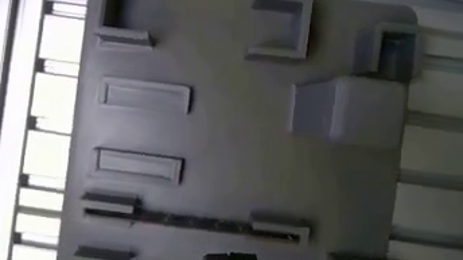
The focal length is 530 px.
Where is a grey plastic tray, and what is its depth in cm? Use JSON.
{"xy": [229, 132], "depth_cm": 34.8}
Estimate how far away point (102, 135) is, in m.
0.35
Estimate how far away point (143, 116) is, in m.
0.35
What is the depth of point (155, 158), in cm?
34.3
